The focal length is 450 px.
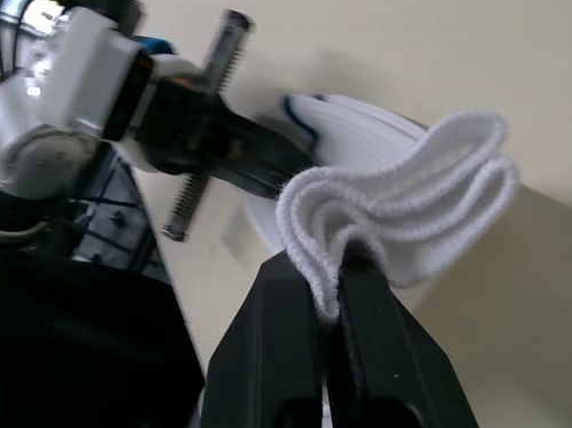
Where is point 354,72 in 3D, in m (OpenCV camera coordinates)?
(0.036, -0.074, 0.237)

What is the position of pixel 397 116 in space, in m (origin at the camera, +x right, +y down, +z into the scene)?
(0.049, -0.043, 0.198)

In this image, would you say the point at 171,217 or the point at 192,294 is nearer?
the point at 171,217

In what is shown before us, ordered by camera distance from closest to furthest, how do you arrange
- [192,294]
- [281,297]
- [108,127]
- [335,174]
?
[281,297], [335,174], [108,127], [192,294]

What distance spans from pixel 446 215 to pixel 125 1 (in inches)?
6.47

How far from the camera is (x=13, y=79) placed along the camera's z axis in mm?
255

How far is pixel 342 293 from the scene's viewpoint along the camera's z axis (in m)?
0.07

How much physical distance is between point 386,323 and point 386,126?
5.67 inches

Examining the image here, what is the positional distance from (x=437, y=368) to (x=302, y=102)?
0.639 ft

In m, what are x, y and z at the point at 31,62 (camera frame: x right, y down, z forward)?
(-0.142, -0.084, 0.244)

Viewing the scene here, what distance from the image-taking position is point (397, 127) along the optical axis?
0.633 feet

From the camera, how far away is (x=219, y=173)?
0.759ft

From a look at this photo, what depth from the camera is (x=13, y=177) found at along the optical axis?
28.2 centimetres

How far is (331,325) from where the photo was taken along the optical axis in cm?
7.1

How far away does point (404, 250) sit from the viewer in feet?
0.32

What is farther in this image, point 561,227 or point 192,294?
point 192,294

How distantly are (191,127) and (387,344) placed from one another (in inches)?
6.88

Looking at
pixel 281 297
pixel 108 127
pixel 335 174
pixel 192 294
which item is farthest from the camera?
pixel 192 294

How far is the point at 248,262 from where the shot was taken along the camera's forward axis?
0.877 ft

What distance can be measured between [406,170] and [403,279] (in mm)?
24

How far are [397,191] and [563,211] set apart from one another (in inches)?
3.02

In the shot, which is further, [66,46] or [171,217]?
[171,217]

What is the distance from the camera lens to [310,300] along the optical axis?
0.07m
